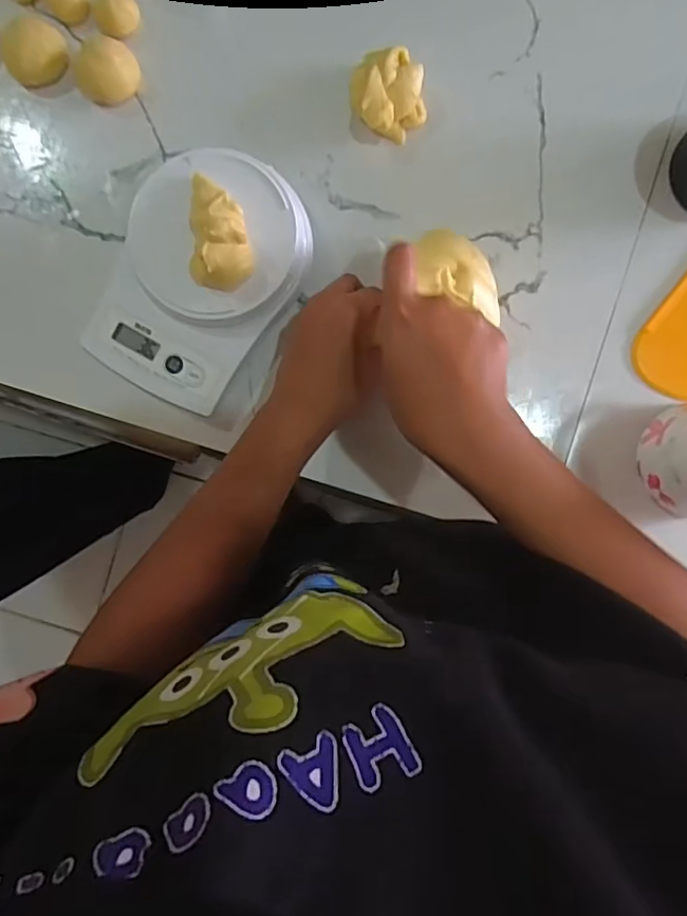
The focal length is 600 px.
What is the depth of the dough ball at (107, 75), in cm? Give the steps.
Edges: (106, 36), (106, 107)
True size ≈ 5.5 cm
Apparent size = 107 - 36 = 71 px
Depth = focal length × true size / apparent size = 600 × 5.5 / 71 = 46.5 cm
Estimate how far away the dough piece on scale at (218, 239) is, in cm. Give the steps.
Edges: (206, 176), (206, 288)
True size ≈ 8.0 cm
Apparent size = 288 - 176 = 112 px
Depth = focal length × true size / apparent size = 600 × 8.0 / 112 = 42.9 cm
